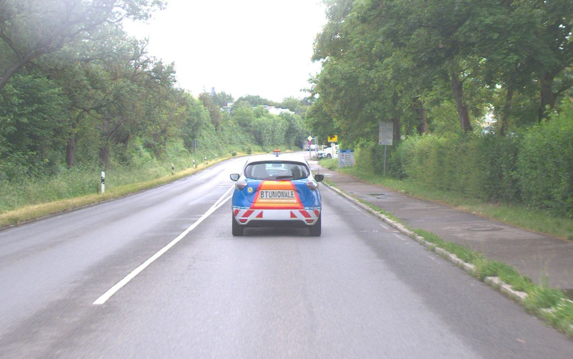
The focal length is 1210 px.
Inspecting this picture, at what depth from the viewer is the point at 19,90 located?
154 ft

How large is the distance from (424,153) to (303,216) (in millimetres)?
33168

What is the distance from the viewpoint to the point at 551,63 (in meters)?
32.0

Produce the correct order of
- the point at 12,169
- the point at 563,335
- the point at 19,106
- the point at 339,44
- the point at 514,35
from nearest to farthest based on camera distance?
the point at 563,335
the point at 514,35
the point at 12,169
the point at 19,106
the point at 339,44

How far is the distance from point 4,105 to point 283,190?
23.3m

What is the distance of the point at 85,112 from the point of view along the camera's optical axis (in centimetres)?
6232

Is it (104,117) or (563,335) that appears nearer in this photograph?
(563,335)

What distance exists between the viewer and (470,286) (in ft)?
46.1

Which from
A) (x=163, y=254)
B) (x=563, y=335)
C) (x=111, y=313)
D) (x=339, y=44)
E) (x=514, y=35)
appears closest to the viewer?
(x=563, y=335)

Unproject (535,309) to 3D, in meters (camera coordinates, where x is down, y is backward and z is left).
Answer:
(1.27, -11.89, -2.45)

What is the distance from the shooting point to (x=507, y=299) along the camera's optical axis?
42.2 feet

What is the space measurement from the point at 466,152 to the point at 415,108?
17.4 meters

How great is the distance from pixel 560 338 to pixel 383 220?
57.6ft

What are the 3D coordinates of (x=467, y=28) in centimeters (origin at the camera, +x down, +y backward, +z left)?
(-415, -3344, -504)

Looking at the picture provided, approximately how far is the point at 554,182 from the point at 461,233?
627 centimetres

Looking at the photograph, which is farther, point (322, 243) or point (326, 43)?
point (326, 43)

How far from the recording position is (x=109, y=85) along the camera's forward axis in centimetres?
5701

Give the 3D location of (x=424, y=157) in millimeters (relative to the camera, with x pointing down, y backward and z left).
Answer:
(-994, -54558, -6238)

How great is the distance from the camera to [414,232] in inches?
936

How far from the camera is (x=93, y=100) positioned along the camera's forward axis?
55.8 meters

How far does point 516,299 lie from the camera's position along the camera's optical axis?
42.3 feet

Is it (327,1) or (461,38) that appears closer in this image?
(461,38)

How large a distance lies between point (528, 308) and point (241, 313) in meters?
2.91
